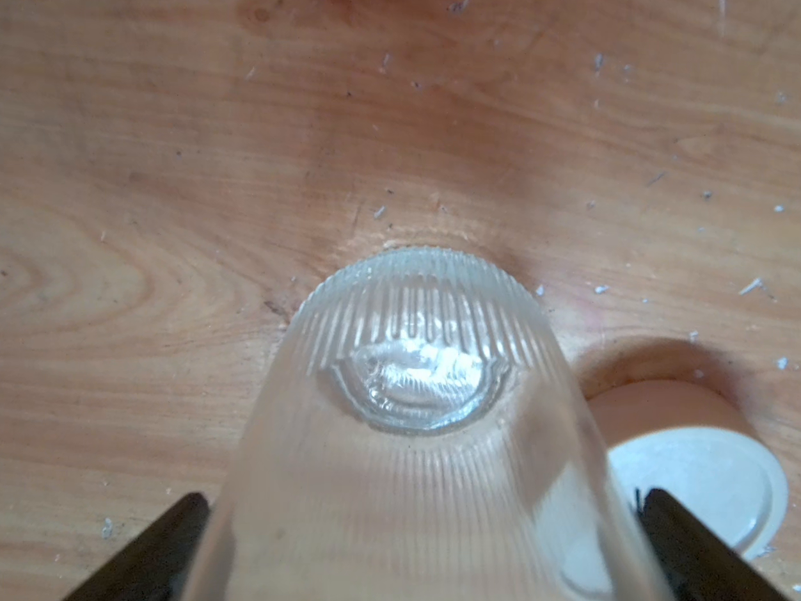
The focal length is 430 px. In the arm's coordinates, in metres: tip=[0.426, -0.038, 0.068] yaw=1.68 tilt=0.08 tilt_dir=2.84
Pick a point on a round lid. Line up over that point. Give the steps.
Round lid: at (684, 445)
Spot straight below the gripper: (415, 371)
Gap right in the image ≈ 0.080 m
Gap up in the image ≈ -0.013 m
Image right, in the arm's axes = (cos(yaw), sin(yaw)) = (cos(1.68), sin(1.68)) = (-0.109, 0.994)
Image up, in the arm's axes = (-sin(yaw), cos(yaw)) = (-0.994, -0.109)
Move = gap right × image right + gap up × image up = 0.080 × (-0.109, 0.994) + (-0.013) × (-0.994, -0.109) = (0.004, 0.081) m
Goal = tip + move = (0.426, -0.038) + (0.004, 0.081) = (0.430, 0.043) m
Distance to move = √(0.004² + 0.081²) = 0.081 m
Lined up before the move (within 0.02 m)? 0.081 ≥ 0.02, so no
